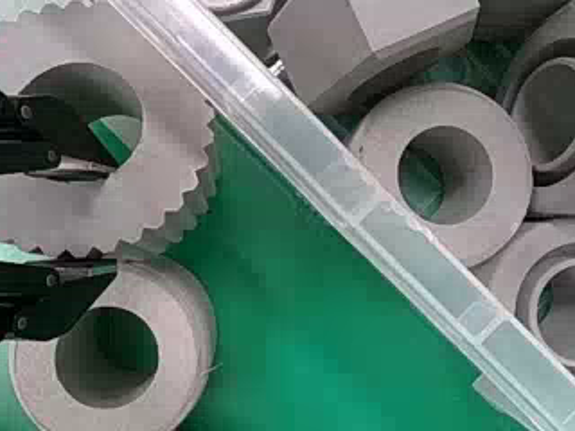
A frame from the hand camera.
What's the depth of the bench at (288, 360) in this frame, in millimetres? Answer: 241mm
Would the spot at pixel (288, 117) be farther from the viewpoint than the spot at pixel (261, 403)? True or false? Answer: False
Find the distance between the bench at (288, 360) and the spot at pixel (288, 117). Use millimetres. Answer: 178mm
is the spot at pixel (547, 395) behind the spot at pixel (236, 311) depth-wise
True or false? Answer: False
